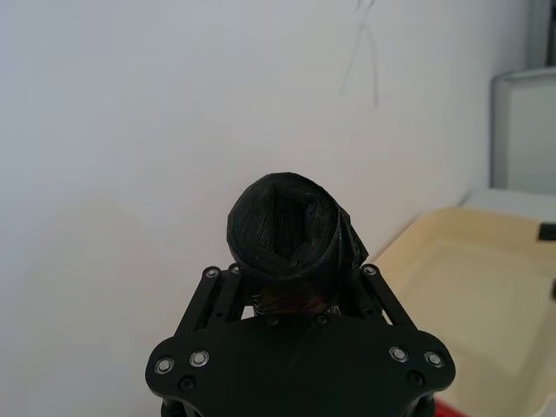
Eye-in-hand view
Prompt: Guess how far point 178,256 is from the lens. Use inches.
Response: About 12.4 inches from the camera.

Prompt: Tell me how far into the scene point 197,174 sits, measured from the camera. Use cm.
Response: Somewhere near 30.2 centimetres.

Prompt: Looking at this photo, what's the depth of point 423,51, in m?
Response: Around 0.507 metres.

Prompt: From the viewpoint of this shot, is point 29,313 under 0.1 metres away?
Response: no

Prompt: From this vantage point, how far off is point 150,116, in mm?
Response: About 258 millimetres from the camera.

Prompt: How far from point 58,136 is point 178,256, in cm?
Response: That's roughly 14.0 centimetres.

